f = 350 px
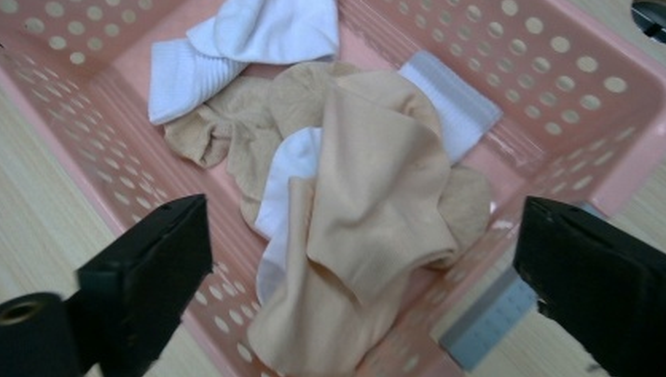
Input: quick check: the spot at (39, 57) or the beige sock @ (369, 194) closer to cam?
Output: the beige sock @ (369, 194)
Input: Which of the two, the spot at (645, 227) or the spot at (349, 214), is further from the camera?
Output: the spot at (645, 227)
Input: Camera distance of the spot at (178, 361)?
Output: 20.7 cm
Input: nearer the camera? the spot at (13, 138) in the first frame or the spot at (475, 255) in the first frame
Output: the spot at (475, 255) in the first frame
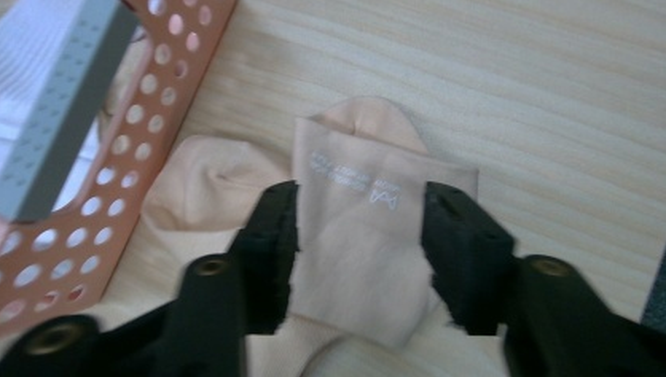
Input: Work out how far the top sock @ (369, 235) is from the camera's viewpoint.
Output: 16.8 cm
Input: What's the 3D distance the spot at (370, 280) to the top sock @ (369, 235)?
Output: 2.1 cm
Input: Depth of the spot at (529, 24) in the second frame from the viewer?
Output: 17.6 cm
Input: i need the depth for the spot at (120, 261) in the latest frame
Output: 18.7 cm
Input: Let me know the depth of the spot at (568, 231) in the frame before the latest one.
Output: 7.4 cm
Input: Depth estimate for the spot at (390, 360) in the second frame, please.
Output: 16.6 cm
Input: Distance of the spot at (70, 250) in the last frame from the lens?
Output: 14.8 cm
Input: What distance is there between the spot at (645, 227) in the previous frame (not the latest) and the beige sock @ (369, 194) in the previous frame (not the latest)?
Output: 17.9 cm
